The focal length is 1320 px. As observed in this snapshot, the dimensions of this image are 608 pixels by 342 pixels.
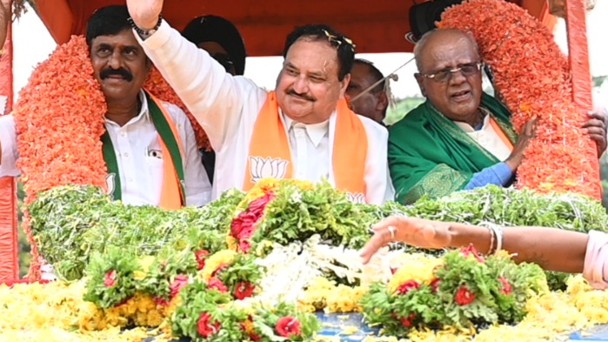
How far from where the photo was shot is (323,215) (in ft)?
12.9

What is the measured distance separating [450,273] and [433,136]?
2.54 m

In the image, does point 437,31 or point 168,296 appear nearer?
point 168,296

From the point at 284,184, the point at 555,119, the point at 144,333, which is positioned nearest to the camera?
the point at 144,333

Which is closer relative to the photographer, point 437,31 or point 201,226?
point 201,226

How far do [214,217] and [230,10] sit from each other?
9.57 feet

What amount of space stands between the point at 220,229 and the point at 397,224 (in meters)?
0.81

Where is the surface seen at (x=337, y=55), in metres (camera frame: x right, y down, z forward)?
(0.14, -0.49, 5.57)

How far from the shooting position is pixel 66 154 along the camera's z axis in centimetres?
529

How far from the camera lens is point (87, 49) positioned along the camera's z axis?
5.86 m

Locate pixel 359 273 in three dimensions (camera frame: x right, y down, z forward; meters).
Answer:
(0.16, 0.29, 3.72)

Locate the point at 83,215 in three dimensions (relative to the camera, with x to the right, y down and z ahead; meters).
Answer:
(-0.83, 0.17, 4.97)

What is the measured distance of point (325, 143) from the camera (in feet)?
18.3

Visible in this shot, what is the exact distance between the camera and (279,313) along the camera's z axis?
3.17m

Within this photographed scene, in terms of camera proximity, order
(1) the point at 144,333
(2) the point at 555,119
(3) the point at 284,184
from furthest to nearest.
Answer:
1. (2) the point at 555,119
2. (3) the point at 284,184
3. (1) the point at 144,333

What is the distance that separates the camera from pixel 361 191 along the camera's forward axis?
5.53 meters

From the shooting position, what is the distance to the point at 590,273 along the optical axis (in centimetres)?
382

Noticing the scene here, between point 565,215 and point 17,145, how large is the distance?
2325 millimetres

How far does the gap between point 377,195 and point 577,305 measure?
1926 millimetres

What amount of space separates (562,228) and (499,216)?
218 millimetres

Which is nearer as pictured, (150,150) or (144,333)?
(144,333)

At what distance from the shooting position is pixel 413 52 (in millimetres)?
6310

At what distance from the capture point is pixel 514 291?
11.6 ft
